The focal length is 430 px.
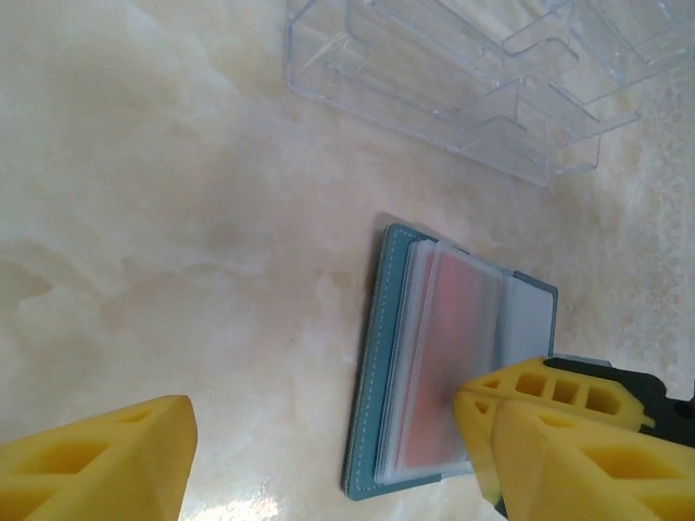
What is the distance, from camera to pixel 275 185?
5.51 inches

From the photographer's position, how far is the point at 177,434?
0.085 m

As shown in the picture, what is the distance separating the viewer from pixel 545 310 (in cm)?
24.6

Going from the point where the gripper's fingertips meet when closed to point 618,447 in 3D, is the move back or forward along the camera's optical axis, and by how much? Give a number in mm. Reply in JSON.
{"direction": "back", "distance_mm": 23}

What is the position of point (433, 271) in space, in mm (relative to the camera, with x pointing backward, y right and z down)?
(-174, 38, 3)

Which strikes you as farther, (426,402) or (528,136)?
(528,136)

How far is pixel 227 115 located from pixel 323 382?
0.094 metres

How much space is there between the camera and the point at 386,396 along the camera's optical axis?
6.32 inches

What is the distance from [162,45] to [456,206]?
142mm

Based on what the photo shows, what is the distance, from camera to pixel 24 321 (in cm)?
9.5

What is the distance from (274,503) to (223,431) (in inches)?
1.27

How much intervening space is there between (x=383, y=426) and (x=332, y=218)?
0.079m

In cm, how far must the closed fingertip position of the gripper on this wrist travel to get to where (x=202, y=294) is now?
5.6

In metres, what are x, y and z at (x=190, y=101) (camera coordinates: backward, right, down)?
(-0.122, -0.043, -0.047)

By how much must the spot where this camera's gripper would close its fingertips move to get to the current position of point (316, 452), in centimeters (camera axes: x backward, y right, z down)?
(-5.5, -0.9, 3.1)

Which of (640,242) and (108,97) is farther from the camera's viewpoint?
(640,242)

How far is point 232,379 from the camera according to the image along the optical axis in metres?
0.129

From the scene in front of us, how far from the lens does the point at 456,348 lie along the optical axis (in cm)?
18.4

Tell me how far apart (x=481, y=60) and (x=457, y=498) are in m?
0.222

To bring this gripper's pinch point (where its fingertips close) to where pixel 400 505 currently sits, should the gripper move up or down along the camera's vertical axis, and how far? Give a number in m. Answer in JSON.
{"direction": "down", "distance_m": 0.066}

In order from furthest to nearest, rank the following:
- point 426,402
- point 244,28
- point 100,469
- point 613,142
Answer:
point 613,142
point 426,402
point 244,28
point 100,469

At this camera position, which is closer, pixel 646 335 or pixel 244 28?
pixel 244 28

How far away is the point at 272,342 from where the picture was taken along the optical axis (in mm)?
138

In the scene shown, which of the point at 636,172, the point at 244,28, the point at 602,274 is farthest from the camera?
the point at 636,172

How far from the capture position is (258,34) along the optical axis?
13.6 centimetres

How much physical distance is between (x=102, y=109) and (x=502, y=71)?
211 mm

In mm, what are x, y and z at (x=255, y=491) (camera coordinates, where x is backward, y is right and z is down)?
(-133, -26, 71)
